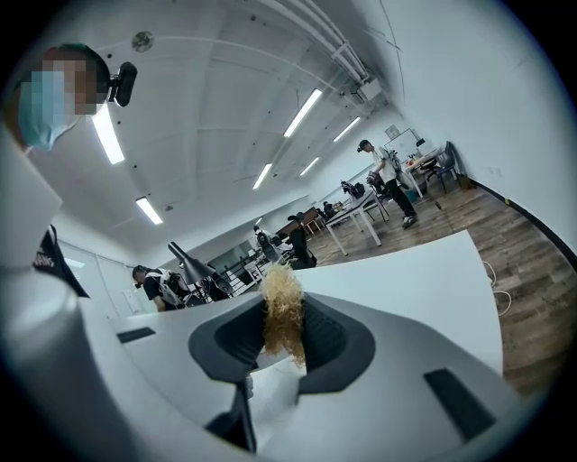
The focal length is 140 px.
[INFO] pixel <205, 152> depth value: 303 cm
[INFO] nearest to cam (pixel <233, 153>|pixel <317, 150>): pixel <233, 153>
[INFO] distance from camera to pixel <321, 190>: 632 cm
[INFO] pixel <273, 213> camera range: 606 cm
